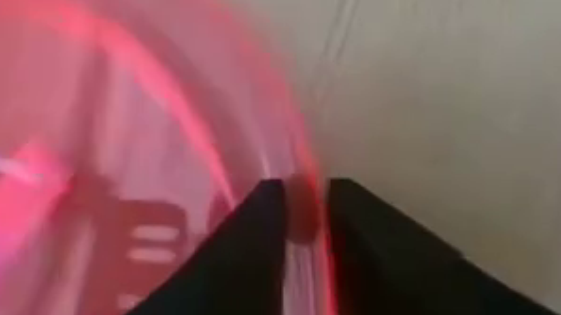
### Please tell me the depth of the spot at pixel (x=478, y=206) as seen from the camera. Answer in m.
Approximately 0.114 meters.

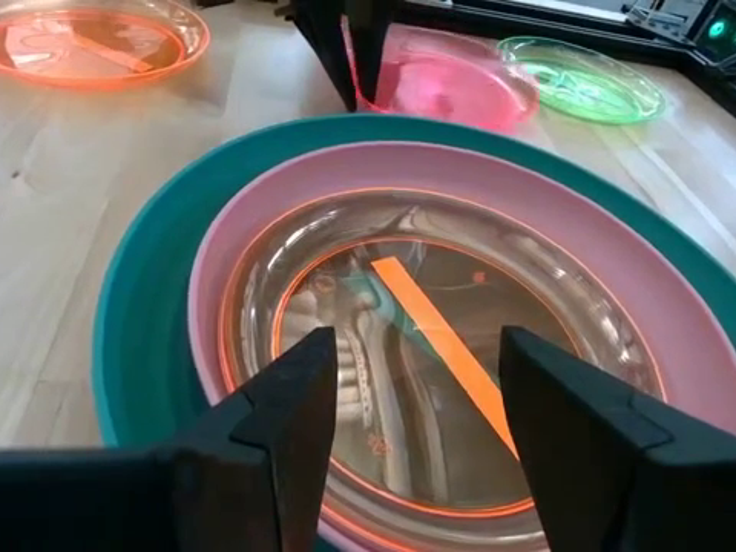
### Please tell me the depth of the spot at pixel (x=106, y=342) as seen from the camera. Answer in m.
Approximately 0.141 meters.

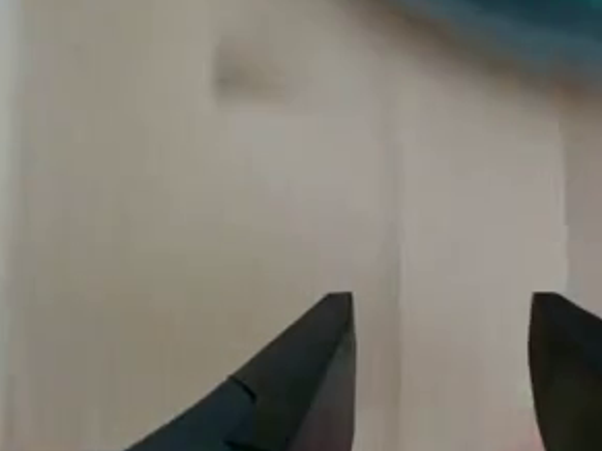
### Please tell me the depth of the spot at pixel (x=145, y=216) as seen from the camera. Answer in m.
Approximately 0.170 meters.

